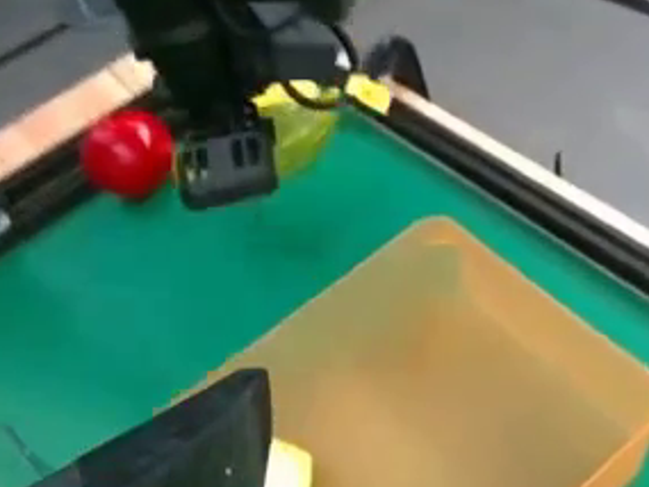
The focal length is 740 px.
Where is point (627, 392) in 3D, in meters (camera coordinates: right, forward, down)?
(0.154, 0.355, 0.076)

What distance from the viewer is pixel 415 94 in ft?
2.076

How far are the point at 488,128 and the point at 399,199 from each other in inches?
55.26

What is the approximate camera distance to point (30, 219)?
26.07 inches

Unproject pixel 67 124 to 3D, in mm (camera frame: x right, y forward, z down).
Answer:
(-243, 762, -114)

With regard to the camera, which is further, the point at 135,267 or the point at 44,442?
the point at 135,267

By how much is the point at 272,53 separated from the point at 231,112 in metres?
0.044

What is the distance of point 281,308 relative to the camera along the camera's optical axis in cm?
52.5

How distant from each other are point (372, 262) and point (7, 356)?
0.301 m

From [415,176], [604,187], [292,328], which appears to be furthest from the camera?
[604,187]

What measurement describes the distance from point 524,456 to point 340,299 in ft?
0.453

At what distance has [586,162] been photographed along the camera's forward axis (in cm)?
170.8

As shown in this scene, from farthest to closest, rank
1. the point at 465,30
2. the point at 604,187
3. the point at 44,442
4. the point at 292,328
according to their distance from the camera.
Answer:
the point at 465,30
the point at 604,187
the point at 44,442
the point at 292,328

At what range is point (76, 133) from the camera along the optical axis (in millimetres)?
748

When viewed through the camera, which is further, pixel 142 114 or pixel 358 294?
pixel 142 114

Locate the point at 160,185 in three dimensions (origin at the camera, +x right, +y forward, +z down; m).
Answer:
(-0.135, 0.658, -0.049)

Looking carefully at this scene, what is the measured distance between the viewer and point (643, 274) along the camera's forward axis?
43.5 cm

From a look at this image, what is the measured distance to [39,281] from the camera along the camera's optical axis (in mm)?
622

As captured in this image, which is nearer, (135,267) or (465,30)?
(135,267)

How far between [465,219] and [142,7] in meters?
0.253

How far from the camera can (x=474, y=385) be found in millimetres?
435

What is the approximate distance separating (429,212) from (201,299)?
17.7 centimetres

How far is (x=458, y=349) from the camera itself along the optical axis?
1.493ft
